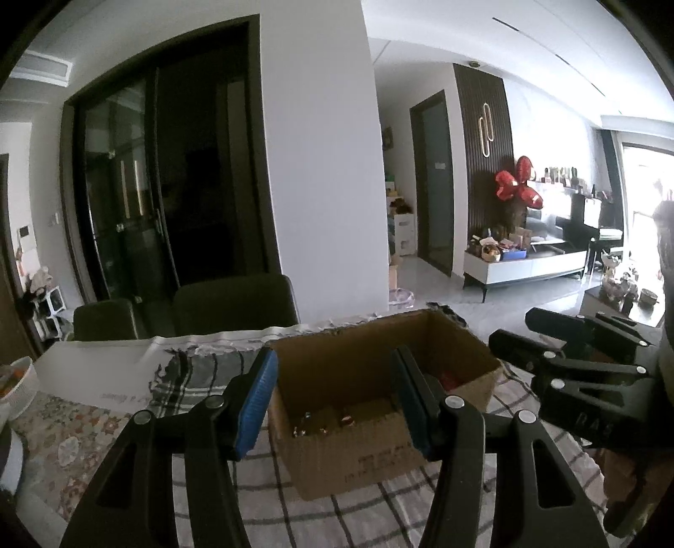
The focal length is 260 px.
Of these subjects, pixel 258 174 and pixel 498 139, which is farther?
pixel 498 139

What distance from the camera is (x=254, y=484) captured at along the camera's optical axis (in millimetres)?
251

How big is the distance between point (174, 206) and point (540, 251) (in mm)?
3303

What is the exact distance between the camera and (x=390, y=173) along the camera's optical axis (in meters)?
3.860

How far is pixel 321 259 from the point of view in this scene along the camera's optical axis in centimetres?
138.7

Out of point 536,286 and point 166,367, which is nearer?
point 166,367

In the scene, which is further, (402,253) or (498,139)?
(402,253)

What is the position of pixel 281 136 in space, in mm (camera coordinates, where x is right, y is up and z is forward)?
(-264, 747, 1119)

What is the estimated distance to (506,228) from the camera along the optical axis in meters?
2.199

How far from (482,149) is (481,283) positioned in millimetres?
1284

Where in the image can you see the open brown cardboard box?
(358,460)

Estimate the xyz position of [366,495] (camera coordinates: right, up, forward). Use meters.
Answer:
(0.038, -0.249, 0.234)

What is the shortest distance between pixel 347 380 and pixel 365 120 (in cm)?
128.9

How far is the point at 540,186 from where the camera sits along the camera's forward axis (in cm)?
205.7

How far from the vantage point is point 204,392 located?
0.419 metres

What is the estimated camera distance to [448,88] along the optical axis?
1.851 meters

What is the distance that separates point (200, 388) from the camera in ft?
1.405

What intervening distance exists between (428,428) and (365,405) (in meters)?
0.330

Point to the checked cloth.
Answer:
(379, 519)
